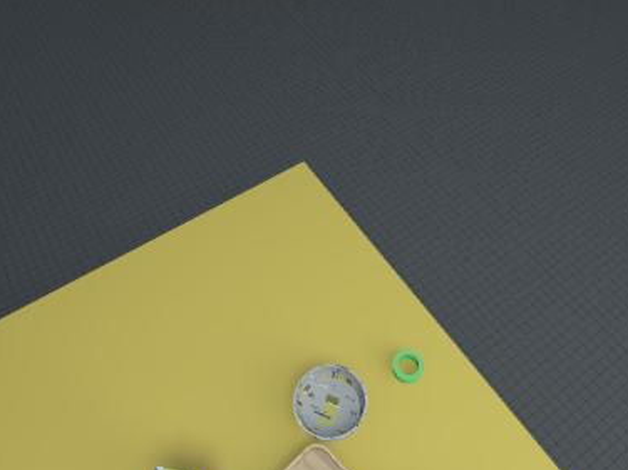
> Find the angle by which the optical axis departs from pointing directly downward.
Roughly 32°.
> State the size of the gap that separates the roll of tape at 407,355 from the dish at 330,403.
Roughly 0.054 m.
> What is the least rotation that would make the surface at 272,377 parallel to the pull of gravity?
Roughly 90°.
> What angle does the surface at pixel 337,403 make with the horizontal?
Roughly 0°.
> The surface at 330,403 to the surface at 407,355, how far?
Roughly 0.137 m.
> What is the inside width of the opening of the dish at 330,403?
Roughly 0.100 m.
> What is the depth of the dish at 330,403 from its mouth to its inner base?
Roughly 0.033 m.
